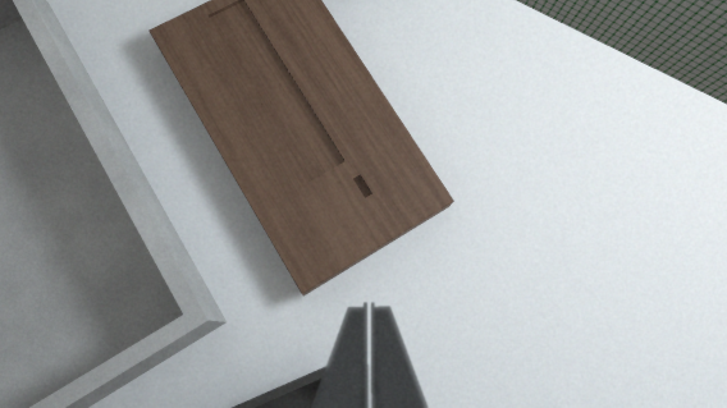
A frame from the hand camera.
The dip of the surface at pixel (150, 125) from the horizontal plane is 0 degrees.
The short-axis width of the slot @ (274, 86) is 1 inch.
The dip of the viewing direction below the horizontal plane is 77 degrees.
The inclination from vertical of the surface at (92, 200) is 90 degrees.
